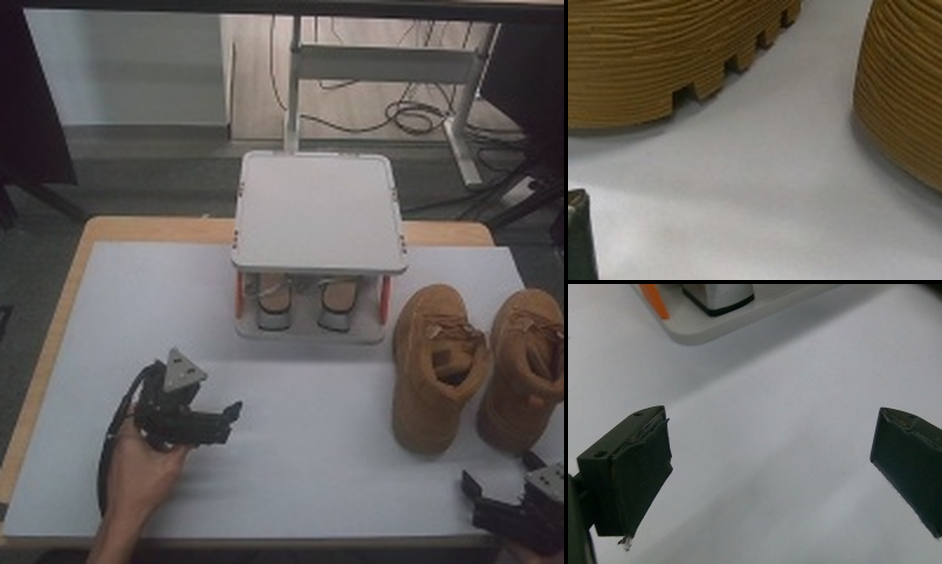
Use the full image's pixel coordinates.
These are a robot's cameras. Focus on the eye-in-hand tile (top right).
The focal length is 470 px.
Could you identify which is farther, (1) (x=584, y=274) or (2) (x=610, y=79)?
(2) (x=610, y=79)

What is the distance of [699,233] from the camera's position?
110mm

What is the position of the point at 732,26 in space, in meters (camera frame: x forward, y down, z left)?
(0.137, -0.032, 0.006)

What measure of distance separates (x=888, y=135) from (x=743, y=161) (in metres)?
0.039

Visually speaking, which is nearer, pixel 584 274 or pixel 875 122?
pixel 584 274

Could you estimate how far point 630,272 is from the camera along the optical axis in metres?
0.102

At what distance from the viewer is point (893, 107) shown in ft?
0.352

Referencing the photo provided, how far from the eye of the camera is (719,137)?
0.134m

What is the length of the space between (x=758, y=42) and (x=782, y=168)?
5.9 cm

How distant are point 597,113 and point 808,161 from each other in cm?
5.6

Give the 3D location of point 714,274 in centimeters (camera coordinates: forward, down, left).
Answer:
(10.1, 2.9, 0.9)

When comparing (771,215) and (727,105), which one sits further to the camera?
(727,105)

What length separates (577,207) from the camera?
78 millimetres

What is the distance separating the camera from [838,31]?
6.88 inches

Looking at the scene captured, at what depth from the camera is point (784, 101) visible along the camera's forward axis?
0.477 feet

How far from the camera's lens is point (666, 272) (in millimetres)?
102

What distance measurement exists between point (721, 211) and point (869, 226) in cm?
3.6
